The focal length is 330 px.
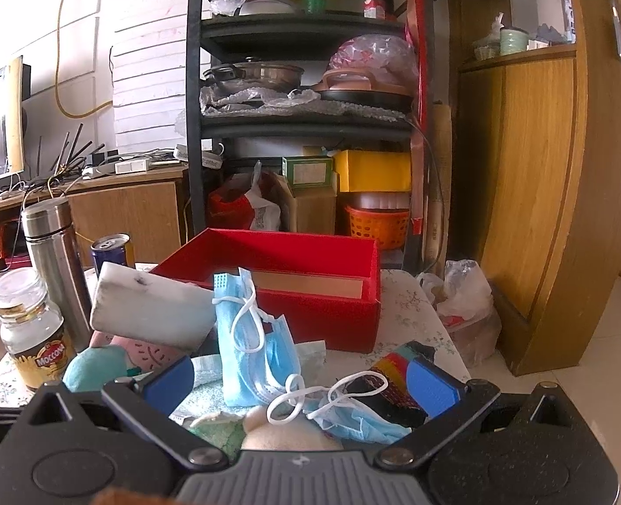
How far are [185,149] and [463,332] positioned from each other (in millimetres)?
847

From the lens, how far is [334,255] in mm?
498

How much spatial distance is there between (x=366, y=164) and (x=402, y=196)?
0.532 ft

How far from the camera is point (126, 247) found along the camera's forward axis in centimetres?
35.2

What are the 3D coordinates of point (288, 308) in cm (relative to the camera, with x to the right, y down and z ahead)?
(-2.3, 5.8, 33.7)

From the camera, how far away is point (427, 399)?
101mm

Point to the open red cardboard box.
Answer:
(281,282)

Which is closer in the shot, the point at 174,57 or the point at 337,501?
the point at 337,501

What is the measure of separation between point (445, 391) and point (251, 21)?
0.796 metres

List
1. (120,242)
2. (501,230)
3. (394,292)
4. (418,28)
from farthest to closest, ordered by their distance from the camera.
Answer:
(501,230) > (418,28) > (394,292) > (120,242)

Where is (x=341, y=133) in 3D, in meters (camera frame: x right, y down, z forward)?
(0.074, -0.277, 0.723)

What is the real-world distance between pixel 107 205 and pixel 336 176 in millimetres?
637

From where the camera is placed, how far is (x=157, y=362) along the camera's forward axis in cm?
25.4

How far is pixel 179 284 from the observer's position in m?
0.232

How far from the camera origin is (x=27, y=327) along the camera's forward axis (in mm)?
213

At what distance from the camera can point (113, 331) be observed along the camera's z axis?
0.693 ft

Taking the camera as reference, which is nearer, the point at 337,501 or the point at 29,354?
the point at 337,501

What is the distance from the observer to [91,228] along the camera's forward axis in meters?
0.773
